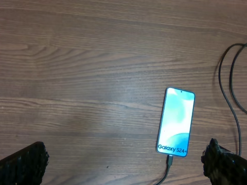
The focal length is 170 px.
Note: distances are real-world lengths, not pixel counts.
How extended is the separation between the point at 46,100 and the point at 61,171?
15.8 centimetres

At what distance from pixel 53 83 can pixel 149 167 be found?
292 millimetres

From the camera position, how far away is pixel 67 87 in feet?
1.27

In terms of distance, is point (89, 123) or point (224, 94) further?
point (224, 94)

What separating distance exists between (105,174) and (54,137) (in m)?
0.14

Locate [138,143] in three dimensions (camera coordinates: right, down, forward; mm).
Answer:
(36, 119, 387)

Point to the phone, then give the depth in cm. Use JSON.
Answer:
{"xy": [175, 122], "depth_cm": 39.8}

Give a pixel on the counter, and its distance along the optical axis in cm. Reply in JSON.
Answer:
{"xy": [67, 61], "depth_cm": 39.5}

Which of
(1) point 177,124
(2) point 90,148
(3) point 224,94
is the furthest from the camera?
(3) point 224,94

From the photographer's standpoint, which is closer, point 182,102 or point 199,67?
point 182,102

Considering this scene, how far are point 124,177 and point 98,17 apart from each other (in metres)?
0.39

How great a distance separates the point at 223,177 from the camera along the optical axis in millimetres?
81

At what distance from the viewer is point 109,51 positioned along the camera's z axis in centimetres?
41.1

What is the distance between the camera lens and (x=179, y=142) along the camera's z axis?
391mm

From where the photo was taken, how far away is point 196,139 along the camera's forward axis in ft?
1.33

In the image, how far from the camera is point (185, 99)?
408 mm

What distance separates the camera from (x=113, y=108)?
15.44 inches

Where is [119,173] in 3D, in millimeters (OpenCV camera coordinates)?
(-8, 181, 373)

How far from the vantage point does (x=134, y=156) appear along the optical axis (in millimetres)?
382
